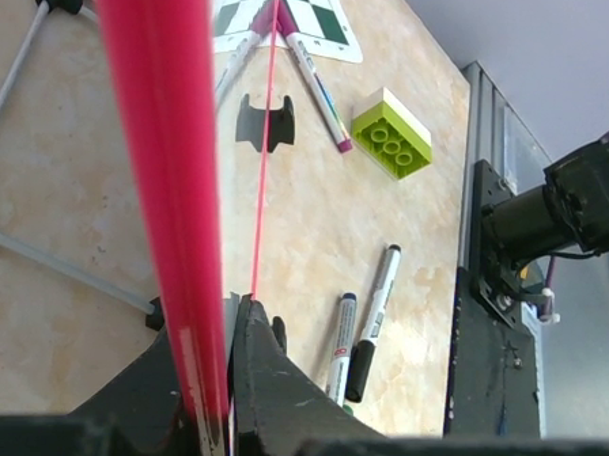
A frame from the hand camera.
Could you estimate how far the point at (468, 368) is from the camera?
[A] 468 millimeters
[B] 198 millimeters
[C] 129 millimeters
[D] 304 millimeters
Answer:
[A] 468 millimeters
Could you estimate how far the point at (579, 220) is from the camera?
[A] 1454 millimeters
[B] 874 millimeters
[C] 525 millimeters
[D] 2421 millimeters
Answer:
[C] 525 millimeters
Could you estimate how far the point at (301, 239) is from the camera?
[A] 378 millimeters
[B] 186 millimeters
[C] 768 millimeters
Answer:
[A] 378 millimeters
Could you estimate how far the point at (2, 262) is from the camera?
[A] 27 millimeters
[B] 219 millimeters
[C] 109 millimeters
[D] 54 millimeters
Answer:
[B] 219 millimeters
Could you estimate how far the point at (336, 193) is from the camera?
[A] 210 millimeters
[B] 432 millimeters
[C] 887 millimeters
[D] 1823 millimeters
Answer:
[B] 432 millimeters
